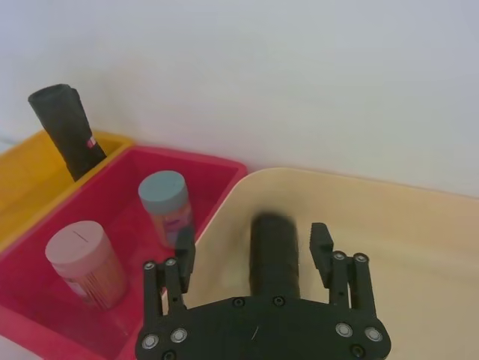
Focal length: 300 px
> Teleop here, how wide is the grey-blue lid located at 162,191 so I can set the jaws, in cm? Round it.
5 centimetres
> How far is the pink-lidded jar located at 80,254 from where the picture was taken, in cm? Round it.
25 centimetres
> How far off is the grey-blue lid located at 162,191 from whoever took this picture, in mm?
303 millimetres
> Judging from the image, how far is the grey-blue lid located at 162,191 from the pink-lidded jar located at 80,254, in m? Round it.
0.09 metres
